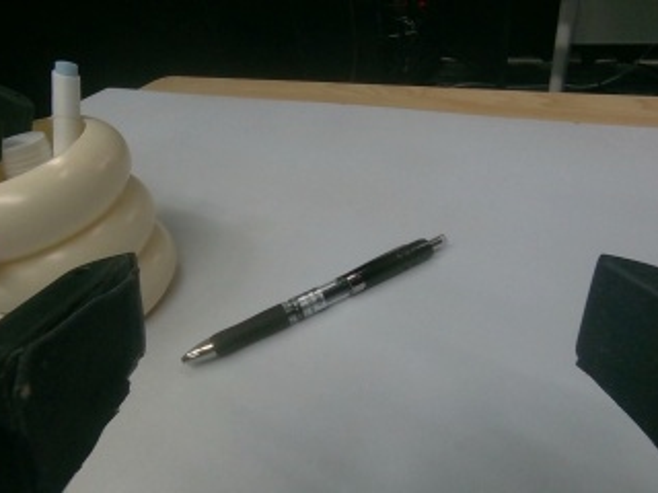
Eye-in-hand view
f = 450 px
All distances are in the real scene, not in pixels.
Query: What's the length of the vector from the spot at [498, 251] to the spot at [537, 270]?
Result: Approximately 22 mm.
Query: depth of the spot at [354, 415]
Result: Approximately 183 mm.
Query: Let me know the depth of the spot at [644, 440].
Result: Approximately 158 mm.
Query: Which lies at the greater depth: the spot at [537, 270] or the spot at [628, 114]?
Result: The spot at [628, 114].
